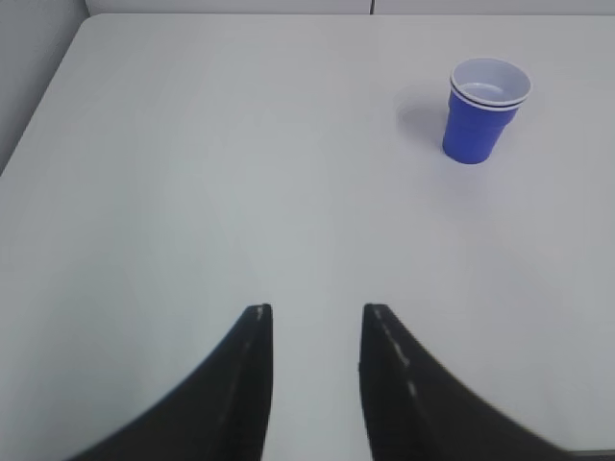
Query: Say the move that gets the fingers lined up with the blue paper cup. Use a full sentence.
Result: For the TCP to aim directly at the blue paper cup, the required in-plane correction is 17.7 centimetres right and 2.0 centimetres up.
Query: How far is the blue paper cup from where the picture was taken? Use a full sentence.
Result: From where the picture was taken, the blue paper cup is about 47.4 centimetres away.
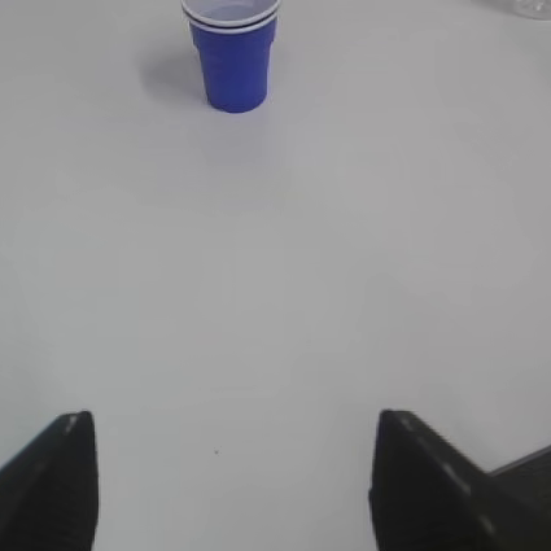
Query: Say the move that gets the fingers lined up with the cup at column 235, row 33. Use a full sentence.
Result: For the TCP to aim directly at the cup at column 235, row 33, the required in-plane correction is 0.5 centimetres right and 7.9 centimetres up.
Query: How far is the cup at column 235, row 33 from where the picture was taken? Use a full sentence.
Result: From where the picture was taken, the cup at column 235, row 33 is about 44.8 centimetres away.
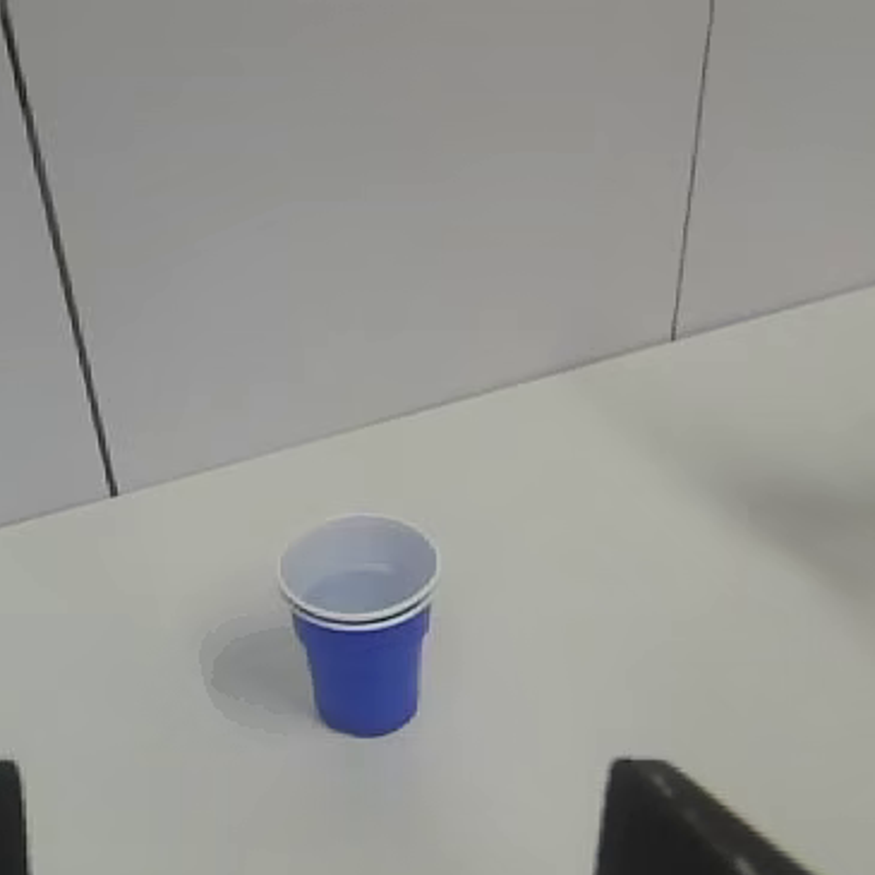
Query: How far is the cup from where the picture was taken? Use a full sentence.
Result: From where the picture was taken, the cup is about 55.3 centimetres away.
